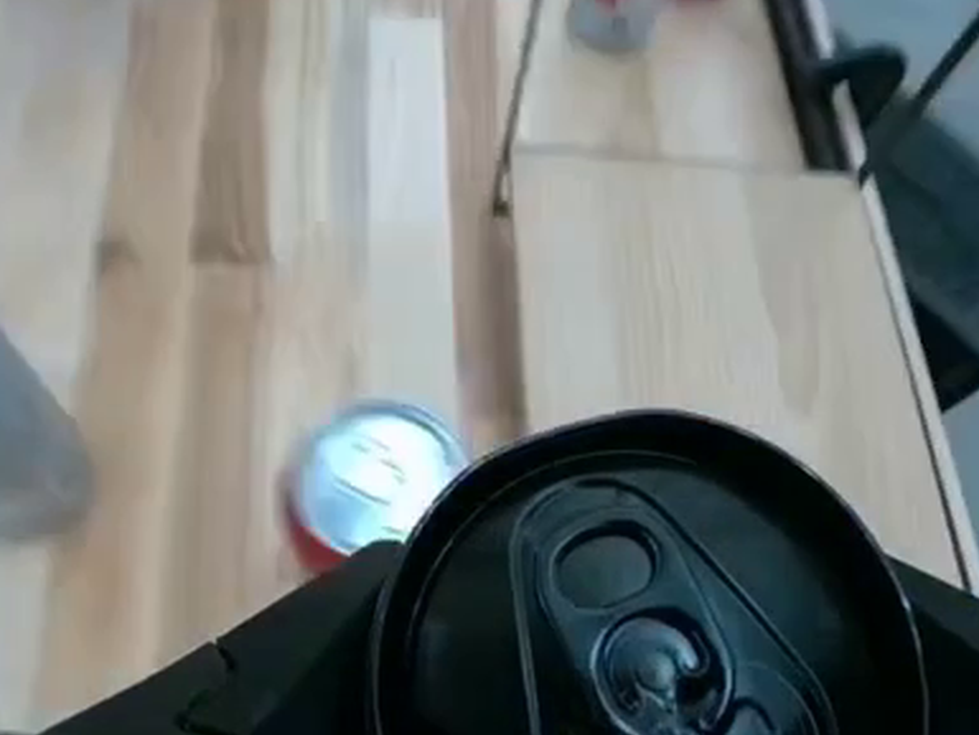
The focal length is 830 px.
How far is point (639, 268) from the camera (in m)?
0.40
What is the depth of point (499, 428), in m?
0.41
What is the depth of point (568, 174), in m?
0.42
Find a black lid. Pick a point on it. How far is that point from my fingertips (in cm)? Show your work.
Where the fingertips would meet: pixel (623, 579), depth: about 10.9 cm
Black lid: pixel (649, 677), depth: about 8.1 cm
Forward = object depth - fingertip depth = 8.1 - 10.9 = -2.8 cm
Right of the fingertips: about 0.0 cm
Down from the fingertips: about 0.5 cm
Total distance = sqrt(forward^2 + right^2 + down^2) = sqrt((-2.8)^2 + 0.0^2 + 0.5^2) = 2.8 cm
